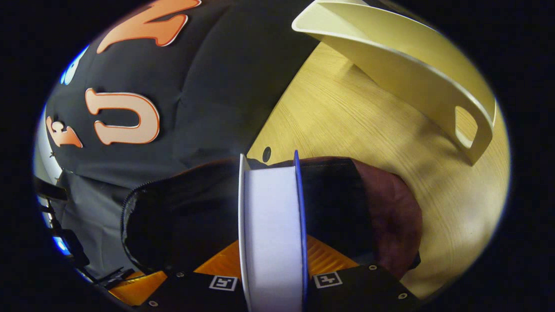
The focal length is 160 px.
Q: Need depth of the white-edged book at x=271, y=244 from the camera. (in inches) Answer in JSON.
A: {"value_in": 3.7}
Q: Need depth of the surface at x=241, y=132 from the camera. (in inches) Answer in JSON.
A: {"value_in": 22.8}
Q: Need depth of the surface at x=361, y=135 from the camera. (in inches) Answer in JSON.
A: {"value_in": 10.1}
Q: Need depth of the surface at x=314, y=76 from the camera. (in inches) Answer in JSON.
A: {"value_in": 15.3}
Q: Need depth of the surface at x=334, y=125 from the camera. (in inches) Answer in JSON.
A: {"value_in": 12.3}
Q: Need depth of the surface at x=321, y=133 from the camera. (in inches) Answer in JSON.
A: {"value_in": 13.6}
